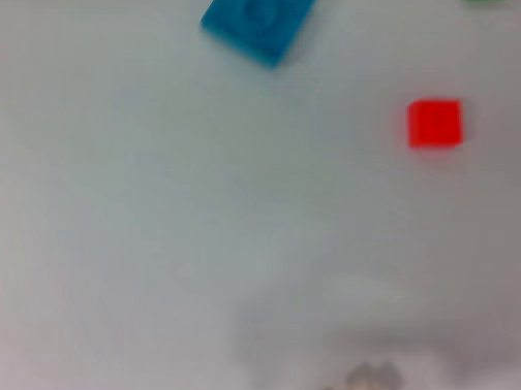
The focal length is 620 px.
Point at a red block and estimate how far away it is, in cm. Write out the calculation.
Location: (434, 119)
Edges: (435, 99), (435, 147)
Size in pixels = 147 - 99 = 48 px
Physical size ≈ 1.7 cm
Distance from the camera = focal length · physical size / size in pixels = 620 · 1.7 / 48 = 22.0 cm
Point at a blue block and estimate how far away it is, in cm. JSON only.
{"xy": [257, 12], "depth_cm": 22.8}
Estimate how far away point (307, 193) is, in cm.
22.9
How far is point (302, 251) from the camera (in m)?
0.226
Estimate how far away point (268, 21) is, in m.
0.228
